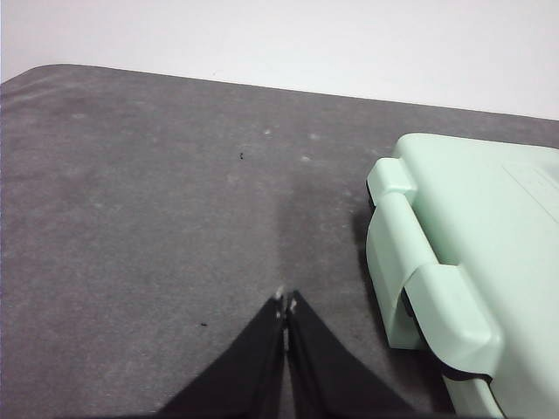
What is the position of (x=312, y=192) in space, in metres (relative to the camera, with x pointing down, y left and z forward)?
(-0.018, -0.027, 0.403)

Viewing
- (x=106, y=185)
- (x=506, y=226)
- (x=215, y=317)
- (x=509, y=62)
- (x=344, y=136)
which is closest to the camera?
(x=506, y=226)

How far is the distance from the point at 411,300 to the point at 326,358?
0.467ft

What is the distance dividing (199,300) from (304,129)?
13.26 inches

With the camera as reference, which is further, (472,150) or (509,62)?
(509,62)

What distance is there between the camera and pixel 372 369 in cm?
23.7

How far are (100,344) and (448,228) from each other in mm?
212

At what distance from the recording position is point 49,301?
0.250 m

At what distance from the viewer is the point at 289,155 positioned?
1.535 feet

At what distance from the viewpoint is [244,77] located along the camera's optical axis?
2.199 ft

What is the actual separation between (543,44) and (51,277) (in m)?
0.753

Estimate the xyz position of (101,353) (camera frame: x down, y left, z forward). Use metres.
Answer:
(0.081, 0.103, 0.224)

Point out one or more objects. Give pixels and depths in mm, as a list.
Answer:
- flat cover [489,227]: 227 mm

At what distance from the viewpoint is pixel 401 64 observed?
0.661m

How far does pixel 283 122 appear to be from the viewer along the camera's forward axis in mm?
553

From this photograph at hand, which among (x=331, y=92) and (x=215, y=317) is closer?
(x=215, y=317)

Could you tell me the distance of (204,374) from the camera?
7.8 cm

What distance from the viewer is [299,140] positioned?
50.9cm
